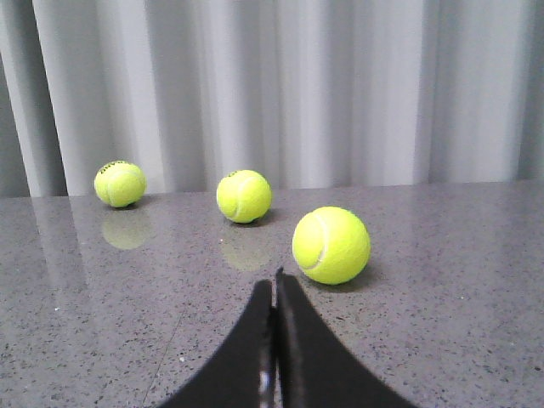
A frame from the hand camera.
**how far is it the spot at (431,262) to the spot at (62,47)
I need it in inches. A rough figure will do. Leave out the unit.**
23

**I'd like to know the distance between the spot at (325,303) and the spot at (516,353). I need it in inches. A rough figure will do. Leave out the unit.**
5

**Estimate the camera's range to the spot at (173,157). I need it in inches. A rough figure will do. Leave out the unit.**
26

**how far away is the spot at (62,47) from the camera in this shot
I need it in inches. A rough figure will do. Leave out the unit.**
25

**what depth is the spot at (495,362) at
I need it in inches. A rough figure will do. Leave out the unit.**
10

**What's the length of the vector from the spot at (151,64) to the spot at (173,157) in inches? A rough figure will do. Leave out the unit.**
6

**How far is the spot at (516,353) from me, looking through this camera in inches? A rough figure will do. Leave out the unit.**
11

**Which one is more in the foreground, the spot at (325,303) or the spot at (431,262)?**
spot at (325,303)

